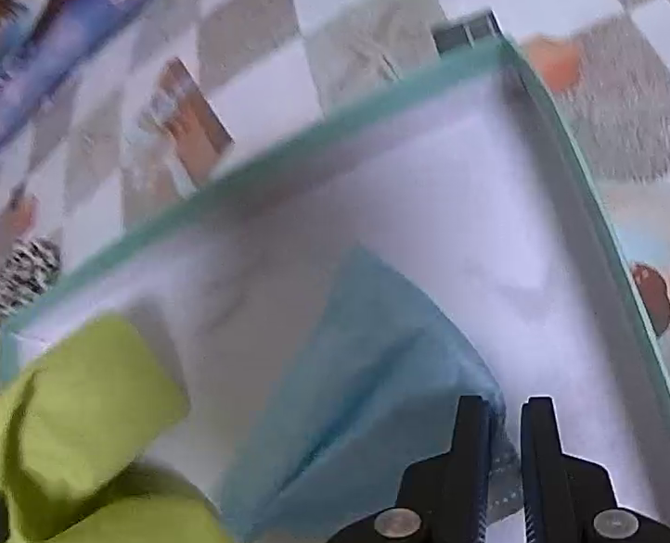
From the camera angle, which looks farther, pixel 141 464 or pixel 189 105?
pixel 189 105

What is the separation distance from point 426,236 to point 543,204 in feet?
0.128

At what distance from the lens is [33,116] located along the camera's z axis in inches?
16.06

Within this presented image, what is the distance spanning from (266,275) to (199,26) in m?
0.170

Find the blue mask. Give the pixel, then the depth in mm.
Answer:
[357,389], 121 mm

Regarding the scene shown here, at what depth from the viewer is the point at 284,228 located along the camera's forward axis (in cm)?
21.3

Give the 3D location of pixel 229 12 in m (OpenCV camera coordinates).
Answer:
(-0.064, -0.137, 0.285)

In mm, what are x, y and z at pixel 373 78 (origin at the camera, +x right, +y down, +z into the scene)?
(13, -75, 215)

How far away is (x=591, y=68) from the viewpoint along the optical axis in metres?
0.170

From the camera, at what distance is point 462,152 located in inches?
7.13

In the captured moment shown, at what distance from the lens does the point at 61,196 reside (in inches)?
13.01

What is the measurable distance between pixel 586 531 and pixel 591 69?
156mm

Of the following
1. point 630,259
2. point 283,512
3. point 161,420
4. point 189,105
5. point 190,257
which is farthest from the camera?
point 189,105

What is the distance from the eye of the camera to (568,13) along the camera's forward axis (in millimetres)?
180

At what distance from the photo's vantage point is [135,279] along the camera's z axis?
0.253 meters

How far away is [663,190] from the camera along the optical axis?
0.147 metres

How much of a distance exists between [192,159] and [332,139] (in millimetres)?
98

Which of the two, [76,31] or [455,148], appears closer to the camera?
[455,148]
